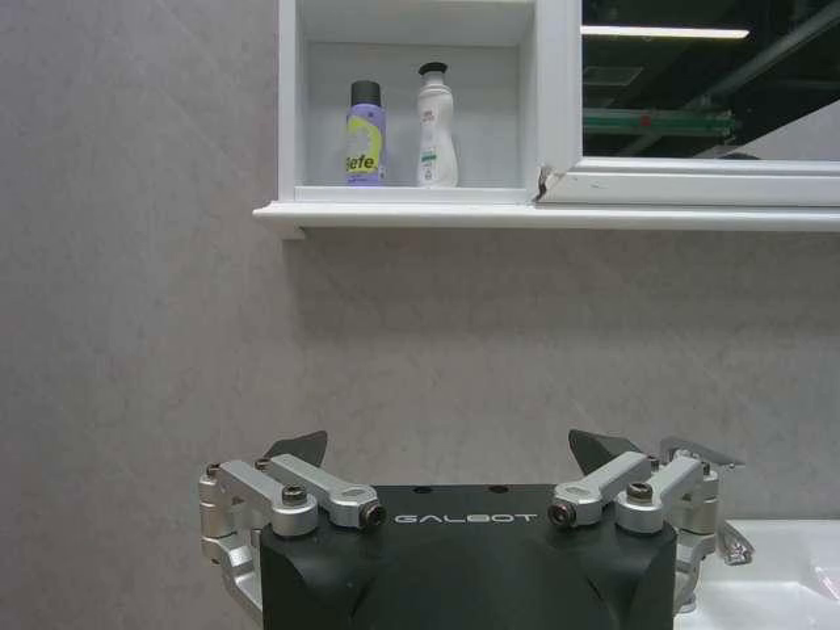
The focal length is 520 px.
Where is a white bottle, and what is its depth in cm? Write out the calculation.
Position in the image: (436, 104)
Edge pixels: (437, 63), (437, 187)
Size in pixels = 187 − 63 = 124 px
True size ≈ 14.0 cm
Distance = focal length × true size / size in pixels = 520 × 14.0 / 124 = 58.7 cm
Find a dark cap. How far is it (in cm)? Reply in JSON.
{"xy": [365, 92], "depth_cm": 56.4}
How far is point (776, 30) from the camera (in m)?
0.595
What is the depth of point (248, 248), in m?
0.646
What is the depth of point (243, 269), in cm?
64.6
